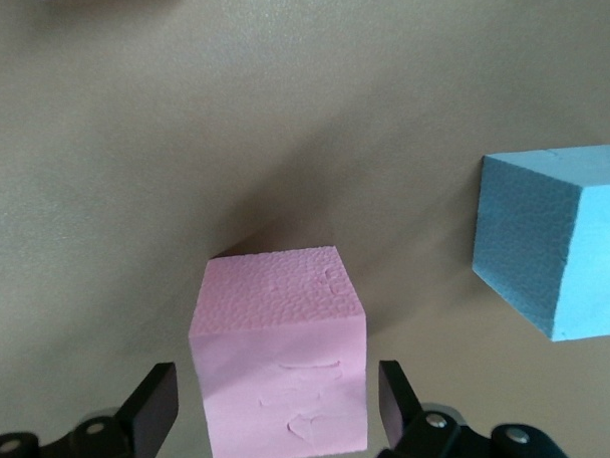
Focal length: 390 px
Not the pixel distance, the real one: how far is the spot at pixel column 198, row 171 from the loose pink block @ column 278, row 359, in inches?
3.3 inches
How far does the camera sit from the loose pink block @ column 278, row 359, in inches?
5.1 inches
Does the spot at pixel column 244, row 60 fall at a range of less than 3 inches from the camera?
No
Need depth of the spot at pixel column 496, row 250 from the camera. I need it in inches.
6.6 inches
Which of the two, the spot at pixel column 198, row 171 or the spot at pixel column 462, row 372, is further from the camera?
The spot at pixel column 462, row 372
Compared with the spot at pixel column 522, row 395, is the spot at pixel column 158, row 283 closer to the camera?
Yes
How far would I have to move to get from the spot at pixel column 522, row 395 to the spot at pixel column 462, row 372 in a straight line, in inches?
1.8 inches
how about the spot at pixel column 251, row 221, is it farther than 20 inches from the camera
No
